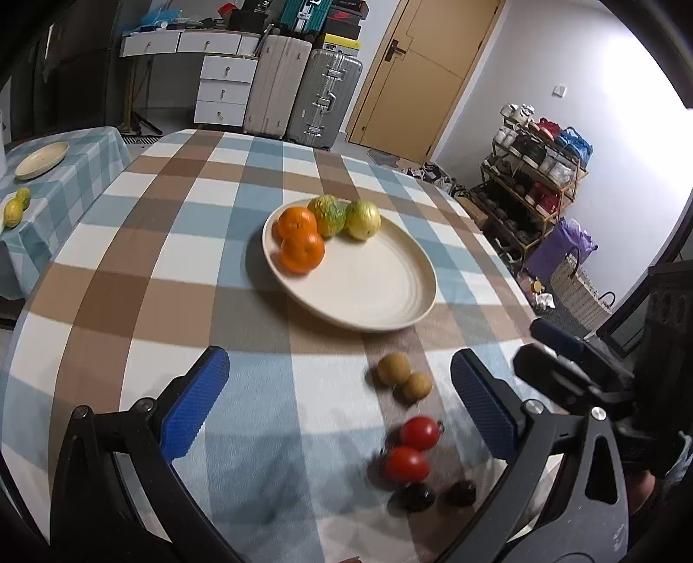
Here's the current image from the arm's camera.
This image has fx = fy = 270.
1. Estimate the camera's range to the spot at pixel column 150, row 219. Measure in inches. Number only.
10.7
2. Between the spot at pixel column 336, row 339 and the spot at pixel column 548, row 275, what's the distance? Measure in inches. Number only.
62.2
3. What's the distance from my viewpoint to the spot at pixel column 388, row 456? Measure in inches. Number only.
6.6
4. Find which of the spot at pixel column 327, row 42 and the spot at pixel column 490, row 234 lies farther from the camera.
spot at pixel column 490, row 234
5. Depth estimate for the spot at pixel column 548, row 275, please. Measure in inches. Number only.
48.5
